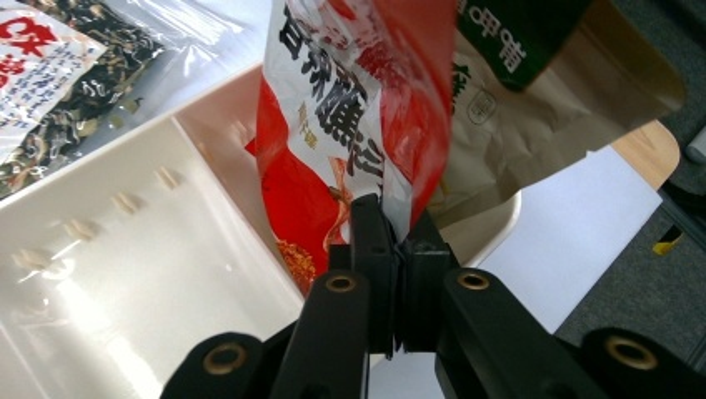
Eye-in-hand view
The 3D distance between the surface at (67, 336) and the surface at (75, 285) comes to 0.026m.
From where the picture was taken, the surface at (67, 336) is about 0.186m away.
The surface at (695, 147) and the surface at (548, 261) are 1.293m apart.
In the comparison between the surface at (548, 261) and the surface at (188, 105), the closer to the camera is the surface at (188, 105).
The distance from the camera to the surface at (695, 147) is 1.117m.
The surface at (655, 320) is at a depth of 0.991m.
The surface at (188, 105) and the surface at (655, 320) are 1.282m apart.
